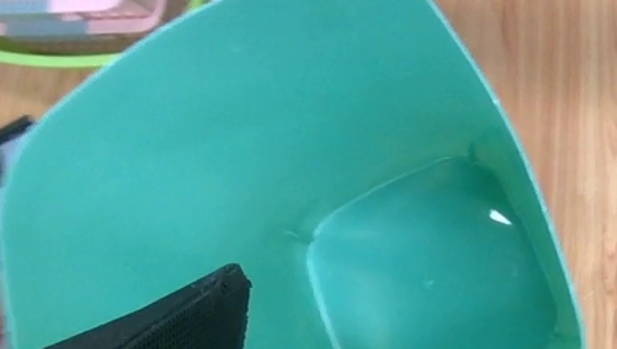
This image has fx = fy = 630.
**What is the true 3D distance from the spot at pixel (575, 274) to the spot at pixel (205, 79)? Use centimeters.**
28.3 centimeters.

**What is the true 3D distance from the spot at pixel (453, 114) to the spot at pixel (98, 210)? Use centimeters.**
20.6 centimeters.

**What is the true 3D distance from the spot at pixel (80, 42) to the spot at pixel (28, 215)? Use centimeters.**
29.0 centimeters.

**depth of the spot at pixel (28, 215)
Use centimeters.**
29.6 centimeters.

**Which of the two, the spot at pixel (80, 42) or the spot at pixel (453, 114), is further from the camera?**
The spot at pixel (80, 42).

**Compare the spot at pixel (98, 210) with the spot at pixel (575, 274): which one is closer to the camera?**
The spot at pixel (98, 210).

